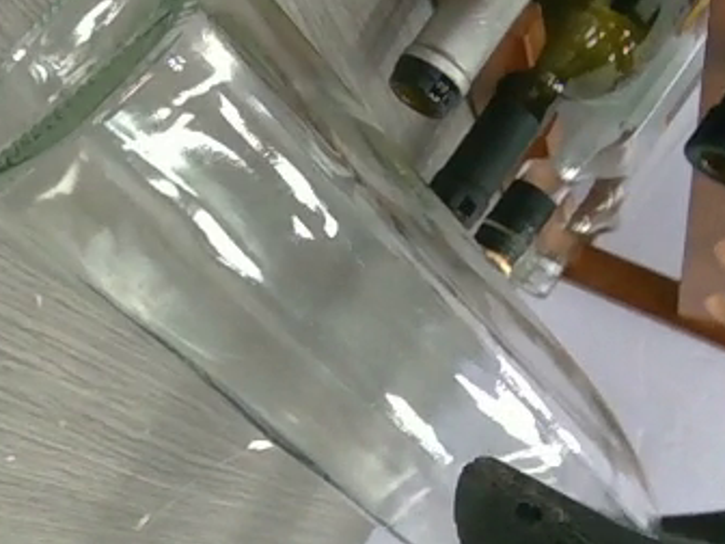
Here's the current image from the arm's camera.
depth at the bottle at (292, 255) (m): 0.162
depth to the spot at (48, 521) (m): 0.327
the spot at (365, 281) depth estimate (m): 0.172
